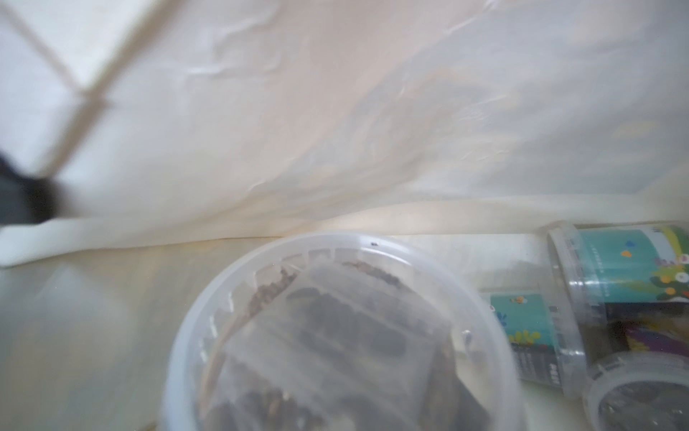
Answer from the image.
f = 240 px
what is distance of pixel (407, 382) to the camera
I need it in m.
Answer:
0.084 metres
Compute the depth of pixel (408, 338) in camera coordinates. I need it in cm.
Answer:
14.4 centimetres
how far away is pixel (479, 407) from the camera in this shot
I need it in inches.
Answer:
5.0 inches
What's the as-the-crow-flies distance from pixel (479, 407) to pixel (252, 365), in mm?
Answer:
125 millimetres
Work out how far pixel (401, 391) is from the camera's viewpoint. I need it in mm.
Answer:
81 millimetres
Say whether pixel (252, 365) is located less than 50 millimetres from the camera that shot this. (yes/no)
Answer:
No
